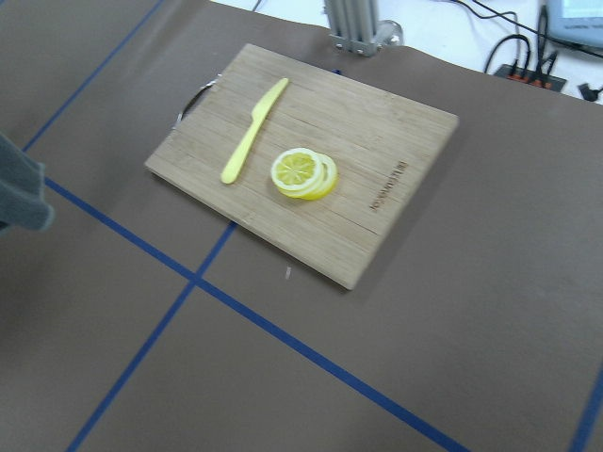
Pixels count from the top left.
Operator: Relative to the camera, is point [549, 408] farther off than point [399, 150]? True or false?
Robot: False.
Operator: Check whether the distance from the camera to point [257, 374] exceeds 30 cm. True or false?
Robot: True.
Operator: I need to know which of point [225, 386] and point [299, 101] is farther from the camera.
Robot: point [299, 101]
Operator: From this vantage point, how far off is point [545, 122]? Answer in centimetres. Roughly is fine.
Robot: 49
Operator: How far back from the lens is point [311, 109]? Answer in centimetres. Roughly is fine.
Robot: 56
